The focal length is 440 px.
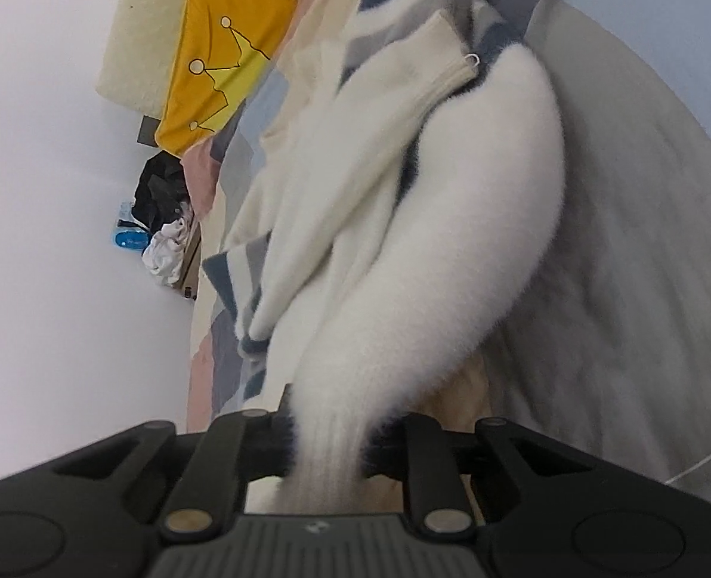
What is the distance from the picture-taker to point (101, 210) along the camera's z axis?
60.56 inches

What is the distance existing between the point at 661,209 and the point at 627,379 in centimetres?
7.1

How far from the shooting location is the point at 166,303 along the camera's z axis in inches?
58.87

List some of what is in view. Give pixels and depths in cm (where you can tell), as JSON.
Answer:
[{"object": "cream quilted pillow", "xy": [145, 33], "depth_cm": 104.2}, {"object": "yellow cushion", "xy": [218, 69], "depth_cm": 102.3}, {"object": "bed", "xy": [658, 253], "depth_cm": 14.9}, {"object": "sweater", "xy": [438, 253]}]

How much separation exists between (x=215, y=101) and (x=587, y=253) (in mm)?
1134

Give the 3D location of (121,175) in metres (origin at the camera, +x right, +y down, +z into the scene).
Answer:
(-0.958, -0.472, 1.597)

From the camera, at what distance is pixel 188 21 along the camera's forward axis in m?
0.948

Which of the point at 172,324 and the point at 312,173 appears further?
the point at 172,324

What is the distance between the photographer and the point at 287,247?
15.33 inches

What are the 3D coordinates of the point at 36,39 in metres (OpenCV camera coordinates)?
(-1.073, -0.866, 1.033)

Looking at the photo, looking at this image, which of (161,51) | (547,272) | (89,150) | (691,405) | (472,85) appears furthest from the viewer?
(89,150)

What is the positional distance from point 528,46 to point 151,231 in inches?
58.36

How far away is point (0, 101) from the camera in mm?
1177

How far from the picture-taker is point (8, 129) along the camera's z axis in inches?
50.44

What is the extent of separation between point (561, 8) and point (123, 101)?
1.435 m

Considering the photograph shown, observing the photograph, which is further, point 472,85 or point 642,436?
point 472,85

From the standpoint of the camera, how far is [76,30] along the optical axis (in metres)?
1.053

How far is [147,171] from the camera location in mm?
1451
